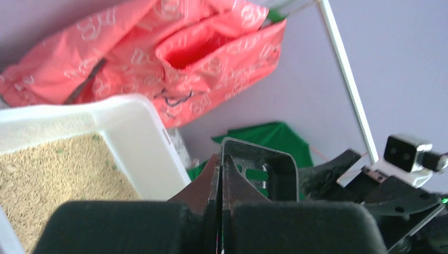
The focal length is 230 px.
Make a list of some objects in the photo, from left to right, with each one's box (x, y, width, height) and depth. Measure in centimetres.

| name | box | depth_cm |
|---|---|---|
| red plastic bag | [0, 0, 285, 128] | 42.0 |
| white plastic litter box | [0, 94, 191, 160] | 50.9 |
| green plastic bag | [188, 122, 125, 58] | 71.6 |

